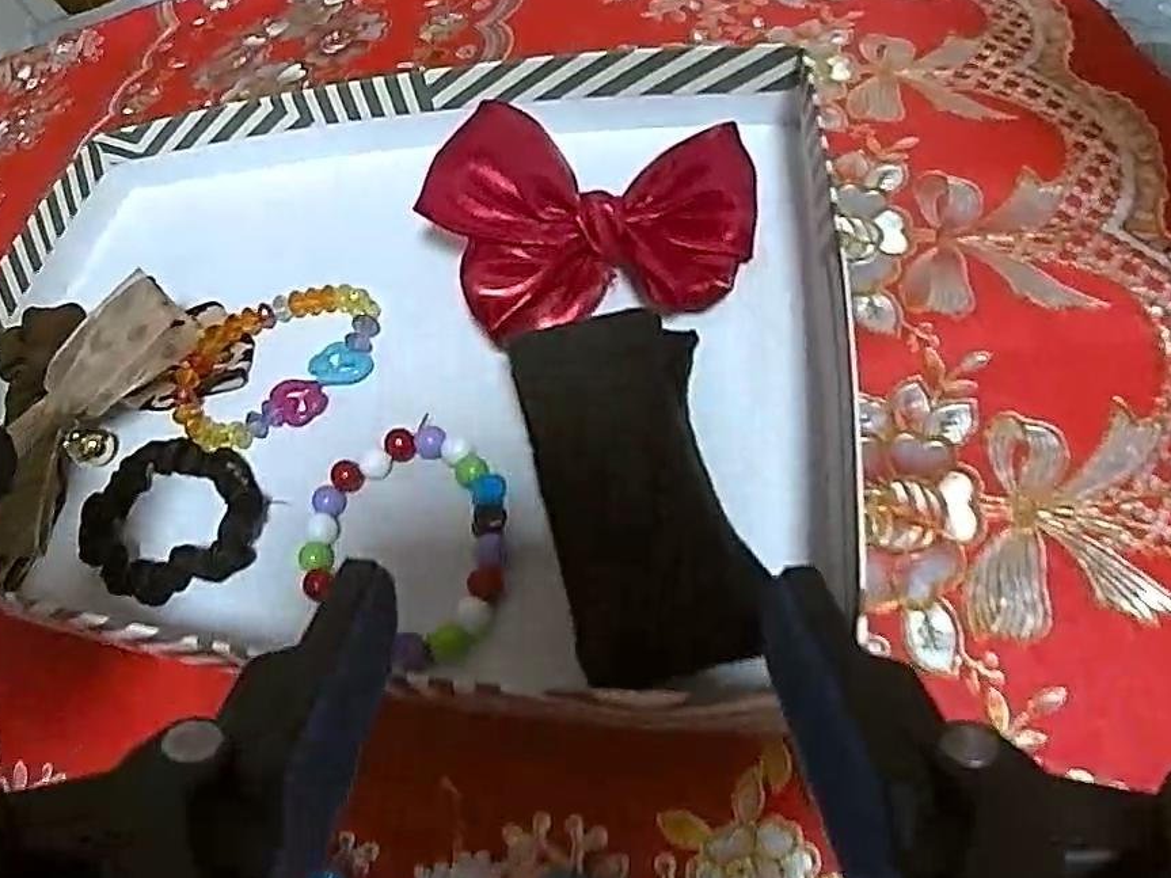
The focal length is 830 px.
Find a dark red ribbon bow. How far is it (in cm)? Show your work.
Location: (544, 243)
Opposite edges: (419, 213), (752, 246)
Size in pixels = √((752 − 419)² + (246 − 213)²) = 335 px
Real size ≈ 11.0 cm
Distance = focal length × real size ÷ size in pixels = 830 × 11.0 ÷ 335 = 27.3 cm
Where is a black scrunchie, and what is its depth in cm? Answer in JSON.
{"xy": [152, 580], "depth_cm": 22.2}
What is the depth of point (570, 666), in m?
0.194
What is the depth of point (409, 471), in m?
0.238
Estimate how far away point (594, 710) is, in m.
0.167
